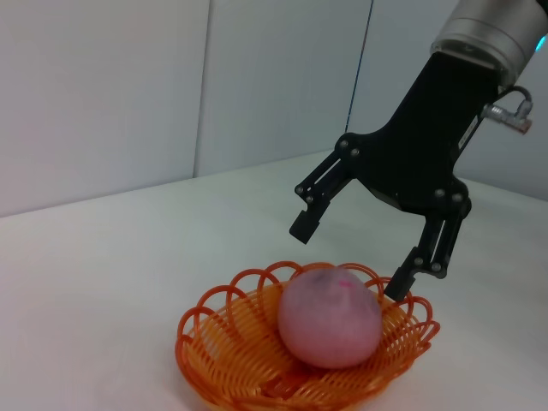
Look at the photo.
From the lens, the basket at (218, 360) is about 295 mm away.
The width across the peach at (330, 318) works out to 64 mm.
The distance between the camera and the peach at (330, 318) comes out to 301 mm.
